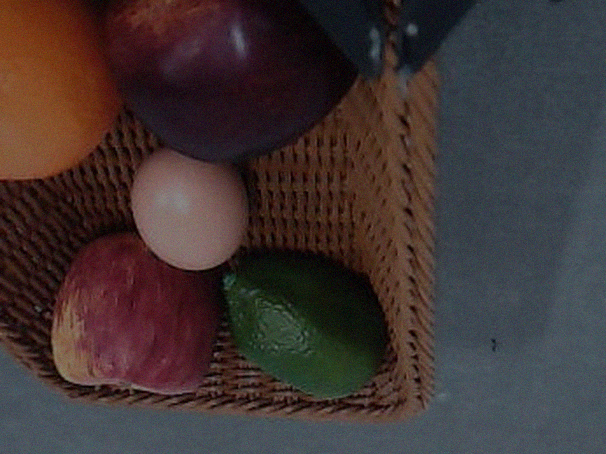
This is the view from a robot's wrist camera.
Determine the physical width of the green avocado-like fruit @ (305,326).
approximately 0.058 m
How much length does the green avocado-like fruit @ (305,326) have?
approximately 0.082 m
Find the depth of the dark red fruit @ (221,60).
approximately 0.198 m
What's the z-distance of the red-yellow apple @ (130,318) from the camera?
approximately 0.329 m
